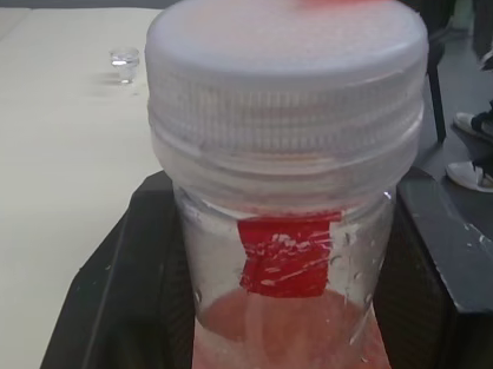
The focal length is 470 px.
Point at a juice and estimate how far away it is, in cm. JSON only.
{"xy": [269, 355], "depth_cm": 7.5}
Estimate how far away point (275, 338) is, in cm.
7.2
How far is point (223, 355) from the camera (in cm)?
8.0
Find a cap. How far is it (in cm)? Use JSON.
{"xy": [303, 104], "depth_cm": 5.1}
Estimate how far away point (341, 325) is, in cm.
7.3
